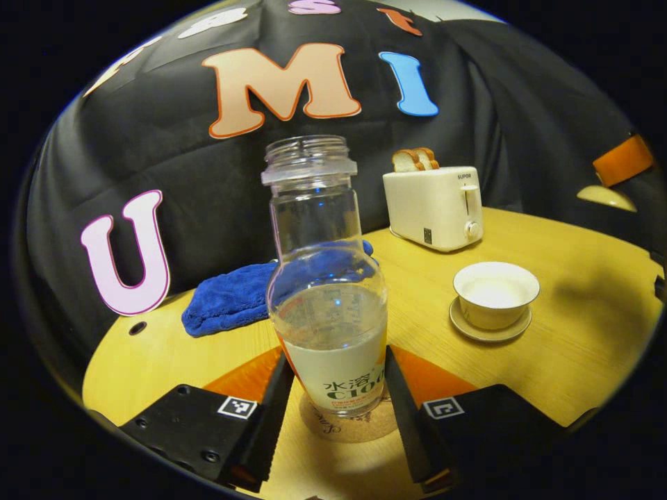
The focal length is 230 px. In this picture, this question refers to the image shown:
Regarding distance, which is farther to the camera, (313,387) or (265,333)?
(265,333)

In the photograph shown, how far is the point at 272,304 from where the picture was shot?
93 millimetres

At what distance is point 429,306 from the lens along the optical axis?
0.775 feet

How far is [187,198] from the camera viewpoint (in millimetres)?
379

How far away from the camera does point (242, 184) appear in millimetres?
413

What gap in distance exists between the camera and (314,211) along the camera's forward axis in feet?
0.27

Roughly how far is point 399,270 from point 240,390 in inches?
11.99

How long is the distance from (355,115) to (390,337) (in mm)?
514

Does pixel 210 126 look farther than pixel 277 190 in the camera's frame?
Yes

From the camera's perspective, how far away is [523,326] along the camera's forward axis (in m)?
0.14

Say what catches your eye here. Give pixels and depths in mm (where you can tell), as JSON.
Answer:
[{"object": "folded blue towel", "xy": [231, 298], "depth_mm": 281}, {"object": "round cork coaster", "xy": [348, 428]}, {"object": "white teacup", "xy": [496, 292], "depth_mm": 183}, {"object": "white toaster", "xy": [435, 207], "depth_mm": 330}, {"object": "uncapped clear water bottle", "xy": [326, 305]}]

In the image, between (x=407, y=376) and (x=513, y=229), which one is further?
(x=513, y=229)

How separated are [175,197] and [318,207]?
0.45 m

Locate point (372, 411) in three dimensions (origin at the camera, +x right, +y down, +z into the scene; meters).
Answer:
(0.027, 0.133, 0.119)

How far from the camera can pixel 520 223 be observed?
41.6cm

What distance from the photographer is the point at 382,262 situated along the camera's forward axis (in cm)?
38.7

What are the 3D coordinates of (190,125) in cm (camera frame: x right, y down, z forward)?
(-30.1, -29.6, 32.1)

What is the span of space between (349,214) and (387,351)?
0.10 metres
